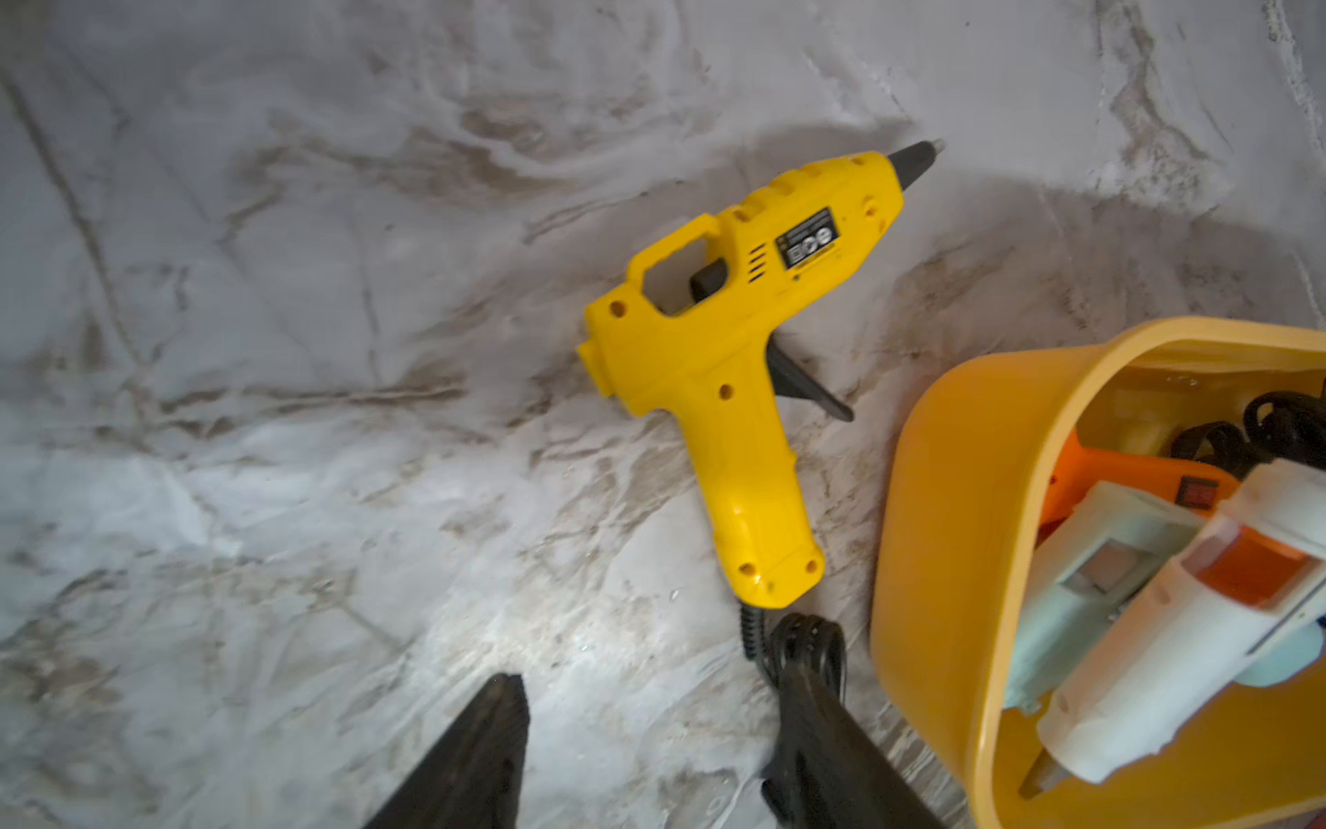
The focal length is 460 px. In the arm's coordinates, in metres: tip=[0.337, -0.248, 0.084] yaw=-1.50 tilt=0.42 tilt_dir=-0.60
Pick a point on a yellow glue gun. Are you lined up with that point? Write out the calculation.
Yellow glue gun: pixel (697, 364)
Spot straight below the gripper: (601, 554)
Error right in the image ≈ 0.024 m
Error up in the image ≈ 0.062 m
Image right, in the arm's axes = (cos(yaw), sin(yaw)) = (cos(-1.50), sin(-1.50)) = (0.071, -0.997)
Image up, in the arm's axes = (-sin(yaw), cos(yaw)) = (0.997, 0.071)
Move = error right · image right + error up · image up = 0.024 · (0.071, -0.997) + 0.062 · (0.997, 0.071) = (0.064, -0.020) m
Goal = tip + move = (0.337, -0.248) + (0.064, -0.020) = (0.401, -0.268) m
Length of the move = √(0.064² + (-0.020)²) = 0.067 m
Lined up (within 0.02 m)? 0.067 ≥ 0.02, so no
